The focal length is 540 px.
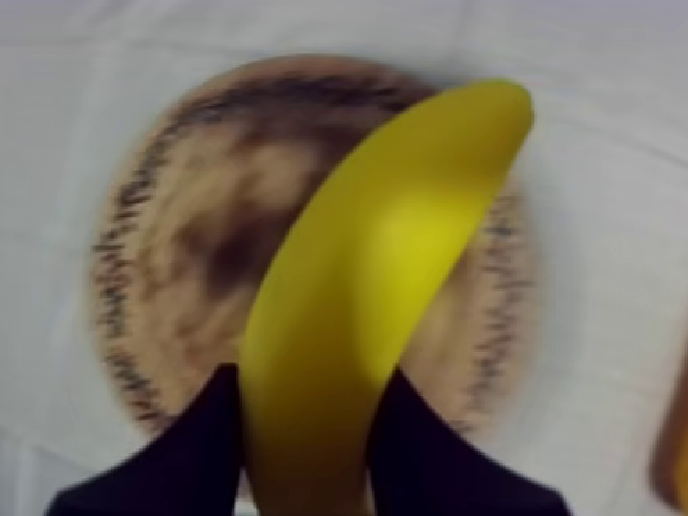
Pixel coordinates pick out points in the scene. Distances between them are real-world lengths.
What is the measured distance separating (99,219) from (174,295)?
0.079 m

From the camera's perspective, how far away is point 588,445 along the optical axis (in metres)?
0.345

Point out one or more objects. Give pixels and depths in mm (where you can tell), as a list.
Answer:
- banana (367,295)
- bare board (199,253): 362 mm

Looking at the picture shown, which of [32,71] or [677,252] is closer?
[677,252]

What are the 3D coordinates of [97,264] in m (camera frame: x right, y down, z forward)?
(-0.177, 0.005, 0.362)

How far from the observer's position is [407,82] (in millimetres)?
333

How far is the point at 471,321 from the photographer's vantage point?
1.110 feet

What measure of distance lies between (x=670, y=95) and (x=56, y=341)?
0.501 m

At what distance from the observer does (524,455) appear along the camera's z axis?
0.349m

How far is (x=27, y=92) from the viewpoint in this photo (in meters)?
0.373

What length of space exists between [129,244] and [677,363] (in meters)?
0.407

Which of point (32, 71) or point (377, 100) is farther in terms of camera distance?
point (32, 71)

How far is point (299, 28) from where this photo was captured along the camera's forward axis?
351 millimetres

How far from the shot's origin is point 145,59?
0.362m

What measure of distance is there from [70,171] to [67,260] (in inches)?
2.70

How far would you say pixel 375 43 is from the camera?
0.346 meters

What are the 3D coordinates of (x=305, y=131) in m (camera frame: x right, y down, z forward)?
(-0.025, -0.083, 0.348)
